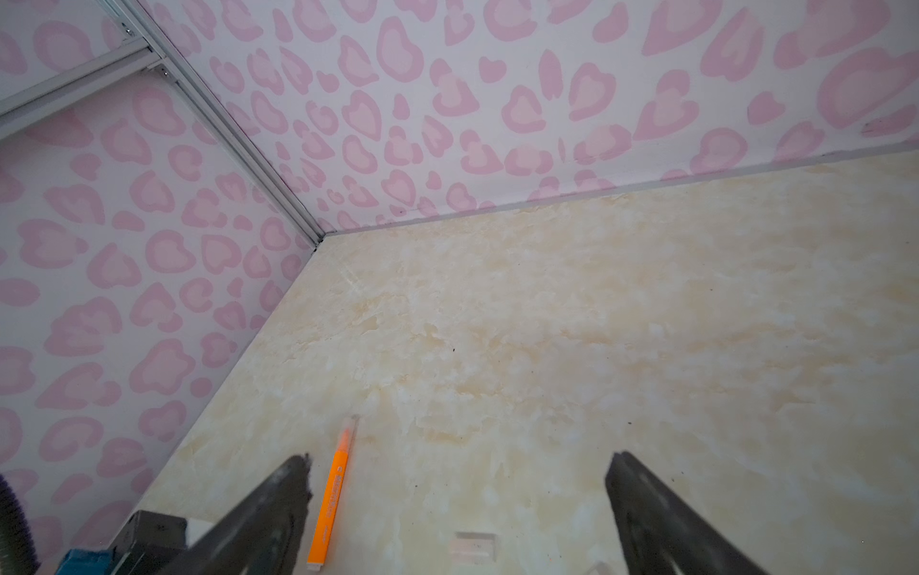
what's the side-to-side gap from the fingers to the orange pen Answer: 127 mm left
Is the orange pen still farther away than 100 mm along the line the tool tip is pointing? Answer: yes
